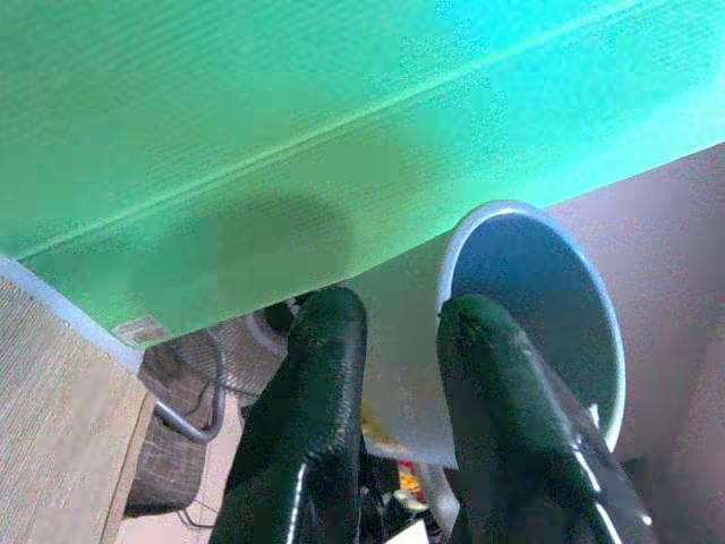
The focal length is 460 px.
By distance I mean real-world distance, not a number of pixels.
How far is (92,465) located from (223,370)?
20.70 inches

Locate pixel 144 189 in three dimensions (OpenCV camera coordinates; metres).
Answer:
(-0.095, -0.036, 0.199)

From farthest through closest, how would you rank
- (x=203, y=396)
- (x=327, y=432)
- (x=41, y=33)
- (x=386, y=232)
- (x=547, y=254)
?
(x=203, y=396) > (x=386, y=232) > (x=547, y=254) > (x=41, y=33) > (x=327, y=432)

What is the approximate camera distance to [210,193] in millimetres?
205

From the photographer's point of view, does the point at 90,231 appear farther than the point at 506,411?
Yes

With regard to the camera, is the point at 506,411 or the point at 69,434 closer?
the point at 506,411

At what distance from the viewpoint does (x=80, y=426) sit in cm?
23.2

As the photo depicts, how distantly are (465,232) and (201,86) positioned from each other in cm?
11.0

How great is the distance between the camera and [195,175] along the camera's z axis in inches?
7.76

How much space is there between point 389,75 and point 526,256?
3.58 inches

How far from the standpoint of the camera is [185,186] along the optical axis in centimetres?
20.1

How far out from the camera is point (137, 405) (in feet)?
0.91

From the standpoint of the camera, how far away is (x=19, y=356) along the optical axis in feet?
0.70

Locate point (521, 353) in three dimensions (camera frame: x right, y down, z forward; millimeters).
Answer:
(25, 13, 73)

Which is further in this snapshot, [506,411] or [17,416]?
[17,416]

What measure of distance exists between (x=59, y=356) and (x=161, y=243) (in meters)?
0.08

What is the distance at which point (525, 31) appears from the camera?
17.7 cm

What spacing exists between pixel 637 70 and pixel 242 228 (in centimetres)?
19.1

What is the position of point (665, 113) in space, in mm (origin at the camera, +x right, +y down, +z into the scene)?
(143, -76, 219)

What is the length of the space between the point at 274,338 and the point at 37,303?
412 mm

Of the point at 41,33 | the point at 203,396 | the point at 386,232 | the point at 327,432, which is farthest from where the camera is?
the point at 203,396

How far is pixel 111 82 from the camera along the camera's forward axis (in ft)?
0.54

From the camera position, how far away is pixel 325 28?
161mm
